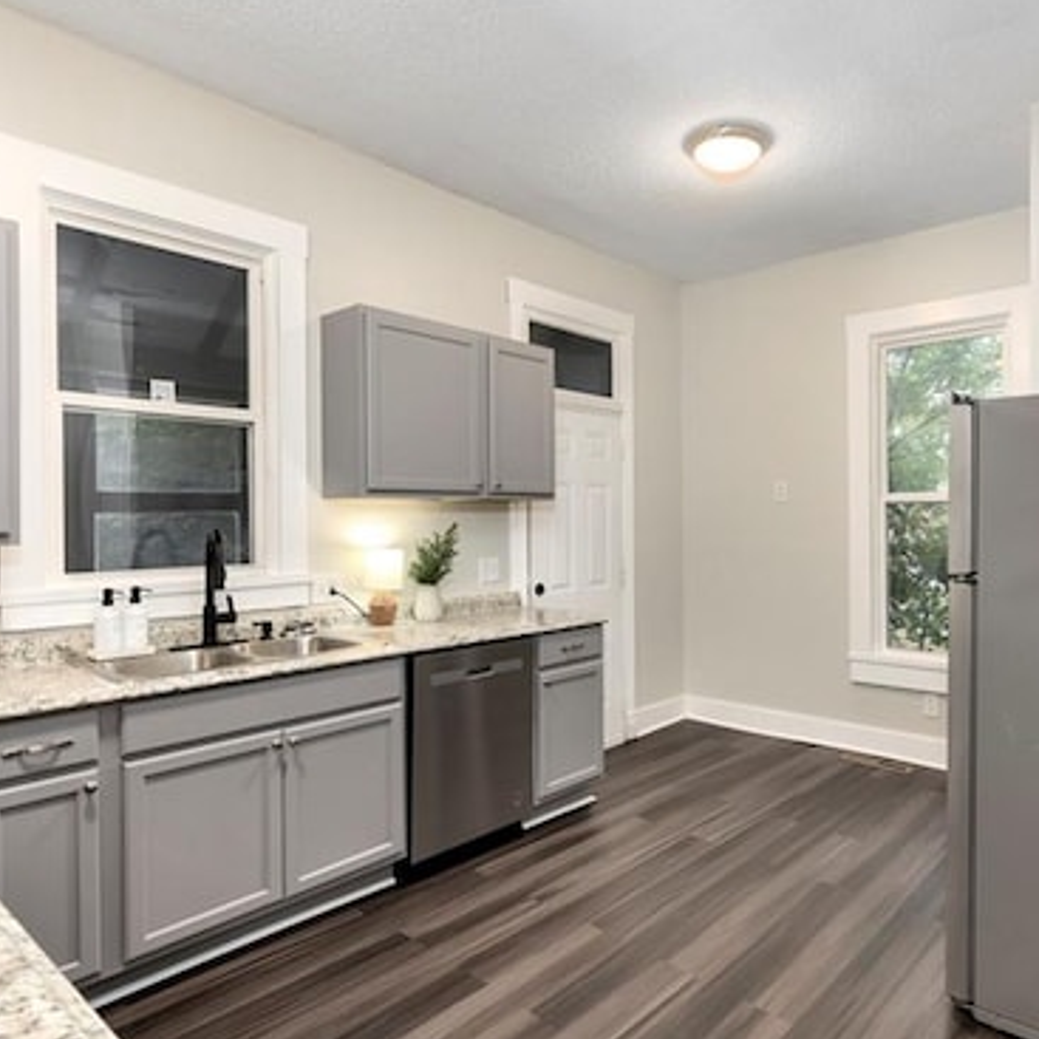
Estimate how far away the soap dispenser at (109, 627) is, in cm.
252.6
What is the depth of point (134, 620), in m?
2.580
